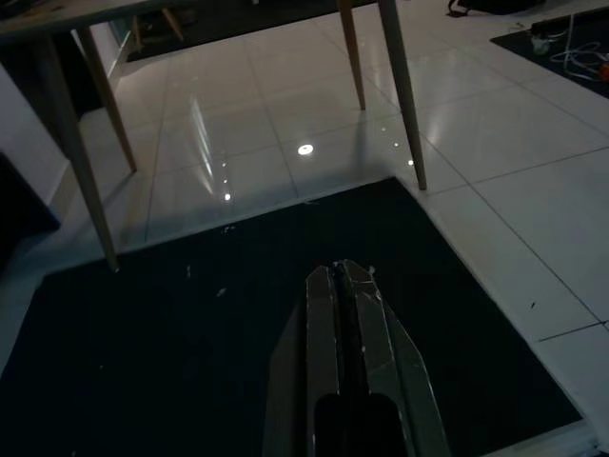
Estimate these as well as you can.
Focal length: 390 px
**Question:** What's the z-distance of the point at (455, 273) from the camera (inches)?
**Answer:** 39.6

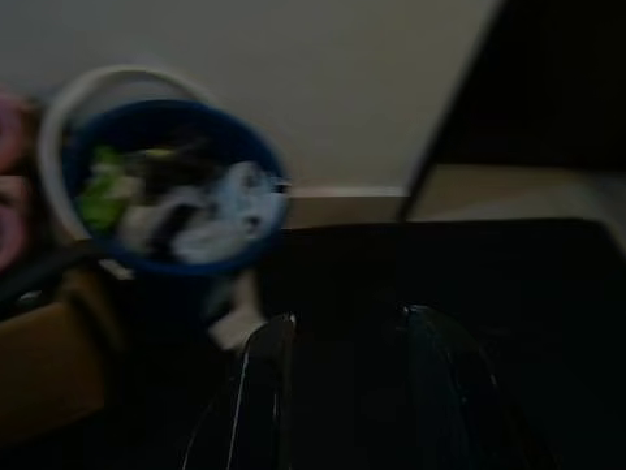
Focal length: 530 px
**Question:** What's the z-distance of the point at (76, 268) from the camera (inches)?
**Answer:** 23.1

